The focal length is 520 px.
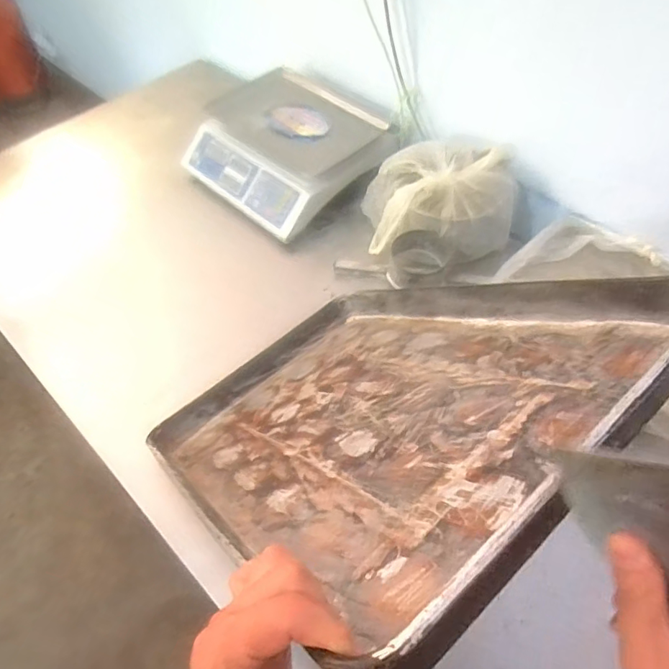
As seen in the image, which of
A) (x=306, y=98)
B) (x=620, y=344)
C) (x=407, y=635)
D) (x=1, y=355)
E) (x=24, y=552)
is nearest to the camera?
(x=407, y=635)

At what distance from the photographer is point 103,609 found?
4.459ft

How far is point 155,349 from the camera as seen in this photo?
0.994 metres

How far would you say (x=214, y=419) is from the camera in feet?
2.574

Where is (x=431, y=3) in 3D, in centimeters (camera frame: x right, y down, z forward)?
(17.1, -58.2, 91.4)

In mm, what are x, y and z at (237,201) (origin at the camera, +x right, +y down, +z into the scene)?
(-196, -268, 1046)

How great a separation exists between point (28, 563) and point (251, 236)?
1140 mm

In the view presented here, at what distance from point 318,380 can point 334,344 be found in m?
0.111

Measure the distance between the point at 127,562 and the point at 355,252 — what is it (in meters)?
1.050

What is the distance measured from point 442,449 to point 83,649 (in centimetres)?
132.4

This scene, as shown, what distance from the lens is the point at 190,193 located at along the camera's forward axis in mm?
1098

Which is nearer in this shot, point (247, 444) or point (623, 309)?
point (623, 309)

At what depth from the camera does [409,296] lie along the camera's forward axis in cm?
72.4

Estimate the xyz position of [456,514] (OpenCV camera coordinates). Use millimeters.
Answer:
(87, 128, 370)

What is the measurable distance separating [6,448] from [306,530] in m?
1.583

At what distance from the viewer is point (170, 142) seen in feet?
3.769

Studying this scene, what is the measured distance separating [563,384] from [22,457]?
1.704 m

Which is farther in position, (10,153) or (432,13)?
(10,153)

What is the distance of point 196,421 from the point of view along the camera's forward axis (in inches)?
30.80

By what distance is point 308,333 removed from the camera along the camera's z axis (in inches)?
35.03

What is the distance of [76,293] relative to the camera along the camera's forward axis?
1.043m

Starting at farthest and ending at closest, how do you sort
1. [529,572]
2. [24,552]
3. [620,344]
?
[24,552] → [529,572] → [620,344]

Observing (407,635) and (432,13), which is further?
(432,13)
